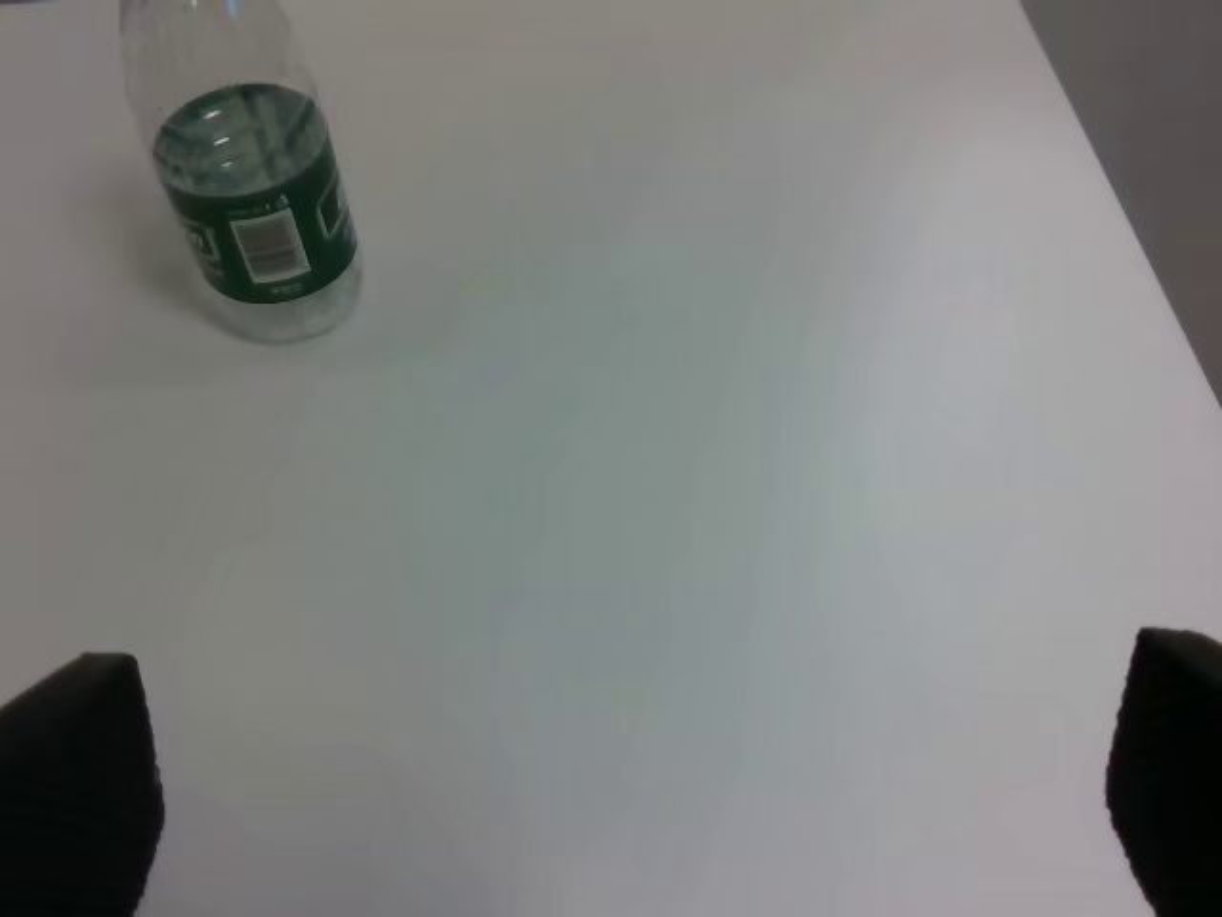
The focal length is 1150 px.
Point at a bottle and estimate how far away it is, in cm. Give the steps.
Location: (222, 96)
Opposite edges: (164, 186), (327, 132)
Size in the image = √((327 − 164)² + (186 − 132)²) = 172 px
Physical size ≈ 5.7 cm
Depth = focal length × physical size / size in the image = 1150 × 5.7 / 172 = 38.1 cm
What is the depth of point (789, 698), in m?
0.35
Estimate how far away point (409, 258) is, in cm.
47.0
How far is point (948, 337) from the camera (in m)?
0.44
